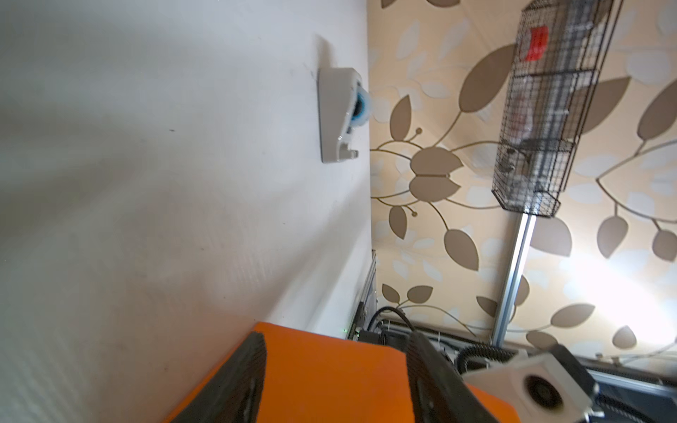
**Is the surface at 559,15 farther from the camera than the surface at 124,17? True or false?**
true

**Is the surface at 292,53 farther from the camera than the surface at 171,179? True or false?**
true

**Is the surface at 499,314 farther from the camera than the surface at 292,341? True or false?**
true

